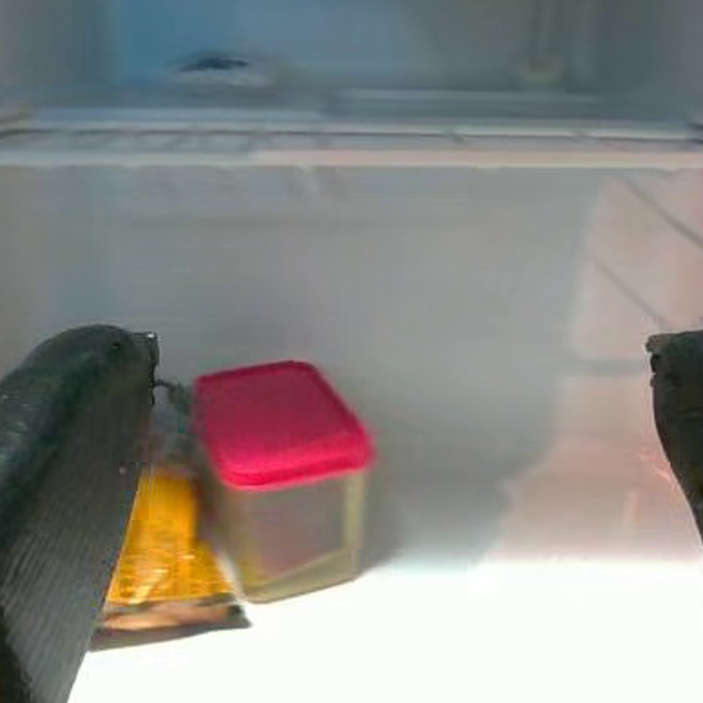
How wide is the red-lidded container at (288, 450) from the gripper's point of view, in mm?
roughly 67 mm

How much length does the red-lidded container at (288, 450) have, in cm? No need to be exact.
My estimate is 11 cm.

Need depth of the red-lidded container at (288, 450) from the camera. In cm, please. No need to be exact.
Close to 30 cm.

